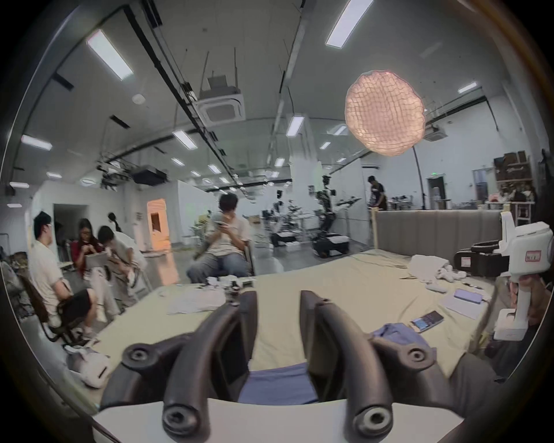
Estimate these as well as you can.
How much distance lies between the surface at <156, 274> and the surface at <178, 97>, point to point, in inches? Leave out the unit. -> 155.9
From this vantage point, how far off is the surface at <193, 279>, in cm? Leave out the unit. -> 118.5
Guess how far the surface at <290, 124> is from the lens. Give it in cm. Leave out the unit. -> 424.8
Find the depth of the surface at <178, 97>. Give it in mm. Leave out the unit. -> 2387
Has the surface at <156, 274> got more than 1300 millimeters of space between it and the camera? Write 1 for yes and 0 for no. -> 1
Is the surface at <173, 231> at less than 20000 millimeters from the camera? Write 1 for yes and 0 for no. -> 1
